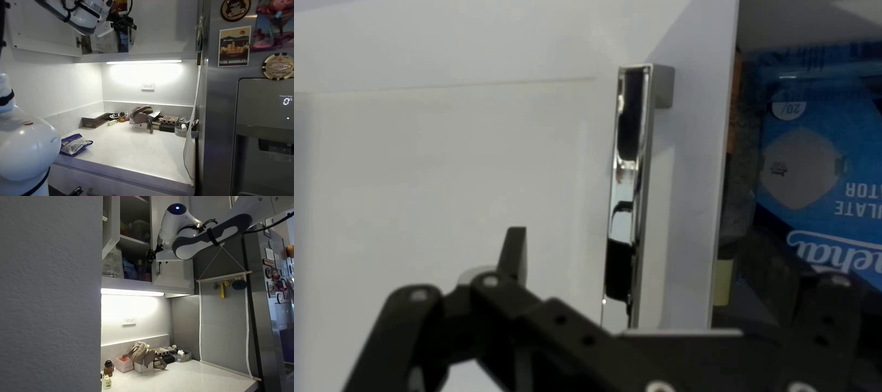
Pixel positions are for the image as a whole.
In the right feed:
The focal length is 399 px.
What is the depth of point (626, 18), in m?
0.181
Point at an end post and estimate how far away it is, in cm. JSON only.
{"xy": [664, 87], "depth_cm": 16.3}
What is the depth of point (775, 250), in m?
0.136
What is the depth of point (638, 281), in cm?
15.1
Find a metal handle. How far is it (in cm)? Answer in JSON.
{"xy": [625, 190], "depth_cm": 14.9}
